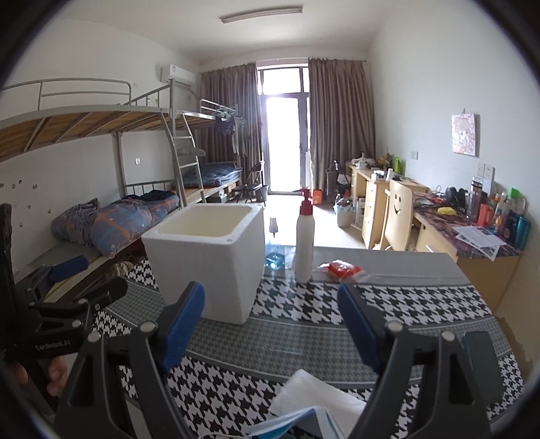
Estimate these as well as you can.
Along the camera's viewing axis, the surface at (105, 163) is 1.79 metres out.
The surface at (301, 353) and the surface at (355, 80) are 4.03 metres apart.
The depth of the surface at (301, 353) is 0.27 metres.
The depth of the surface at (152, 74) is 2.11 metres.
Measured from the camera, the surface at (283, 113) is 3.42 metres away.
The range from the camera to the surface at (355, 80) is 2.72 metres.
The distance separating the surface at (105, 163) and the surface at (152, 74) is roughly 1.65 metres.
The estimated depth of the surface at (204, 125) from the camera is 2.88 metres.
